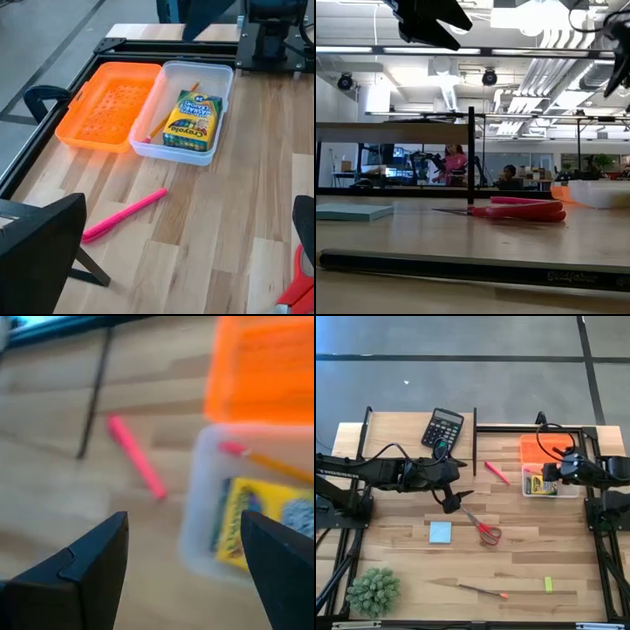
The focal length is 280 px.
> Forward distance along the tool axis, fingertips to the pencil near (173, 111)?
36.9 centimeters
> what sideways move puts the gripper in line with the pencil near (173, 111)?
0.7 centimeters to the left
